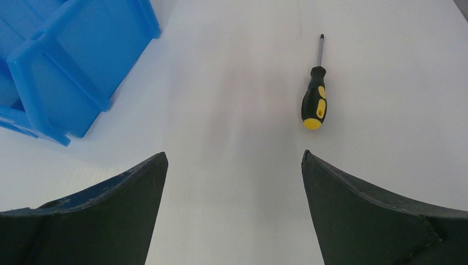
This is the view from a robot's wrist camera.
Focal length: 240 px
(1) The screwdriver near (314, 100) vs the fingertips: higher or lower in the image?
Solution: Higher.
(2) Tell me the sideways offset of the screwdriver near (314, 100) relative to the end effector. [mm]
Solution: 85 millimeters right.
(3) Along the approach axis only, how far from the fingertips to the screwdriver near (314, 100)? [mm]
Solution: 102 millimeters.
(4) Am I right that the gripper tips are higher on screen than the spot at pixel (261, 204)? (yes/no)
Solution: Yes.
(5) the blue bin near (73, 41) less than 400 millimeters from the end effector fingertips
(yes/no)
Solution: Yes.
